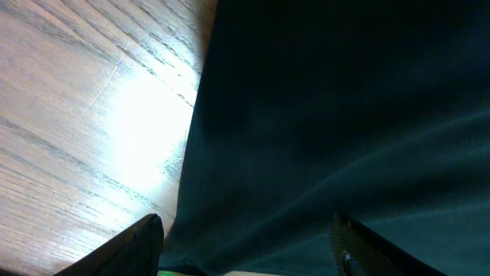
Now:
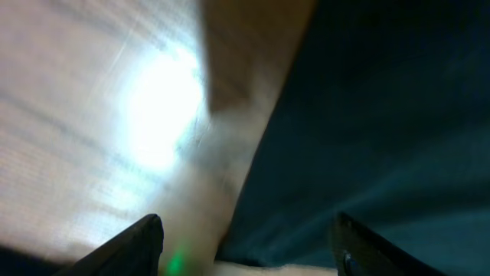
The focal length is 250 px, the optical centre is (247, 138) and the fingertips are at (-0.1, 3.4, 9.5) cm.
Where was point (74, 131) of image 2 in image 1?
[62, 150]
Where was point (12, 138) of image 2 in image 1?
[0, 157]
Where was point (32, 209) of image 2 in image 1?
[18, 227]
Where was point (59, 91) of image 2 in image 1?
[49, 113]
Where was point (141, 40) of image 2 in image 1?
[132, 63]
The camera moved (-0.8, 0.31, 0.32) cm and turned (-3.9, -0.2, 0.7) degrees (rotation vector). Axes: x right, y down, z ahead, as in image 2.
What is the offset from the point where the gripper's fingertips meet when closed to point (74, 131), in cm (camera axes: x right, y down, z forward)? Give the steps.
In image 1: (62, 150)
Lens distortion: small
With the camera's turn undone = (62, 150) rotated by (3.9, 0.2, -0.7) degrees = (64, 135)
Disparity in x = 64 - 74 = -10 px
Pixels from centre = 64 - 247 = -183 px
Depth = (focal length · move right - pixels from centre · move ahead) / disparity = (250 · (-0.8) - (-183) · 0.32) / (-10) = (-200 - (-58.56)) / (-10) = -141.44 / (-10) = 14.1 cm
Right of the camera = (x - centre x) · depth / focal length = (74 - 247) · 14.1 / 250 = -9.8 cm
Down from the camera = (y - centre y) · depth / focal length = (131 - 138) · 14.1 / 250 = -0.4 cm
Offset = (right, down, depth) - fingertips = (-9.8, -0.4, 14.1) - (-0.1, 3.4, 9.5) = (-9.7, -3.8, 4.6) cm
Between the fingers? no
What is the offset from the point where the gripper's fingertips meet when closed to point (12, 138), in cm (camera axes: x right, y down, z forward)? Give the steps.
In image 1: (0, 157)
Lens distortion: small
With the camera's turn undone = (0, 157) rotated by (3.9, 0.2, -0.7) degrees = (3, 143)
Disparity in x = 3 - 12 = -9 px, too small to triangulate
Estimated depth ≈ 14.0 cm
Right of the camera = (x - centre x) · depth / focal length = (12 - 247) · 14.0 / 250 = -13.2 cm
Down from the camera = (y - centre y) · depth / focal length = (138 - 138) · 14.0 / 250 = 0.0 cm
Offset = (right, down, depth) - fingertips = (-13.2, 0.0, 14.0) - (-0.1, 3.4, 9.5) = (-13.1, -3.4, 4.5) cm
Between the fingers? no
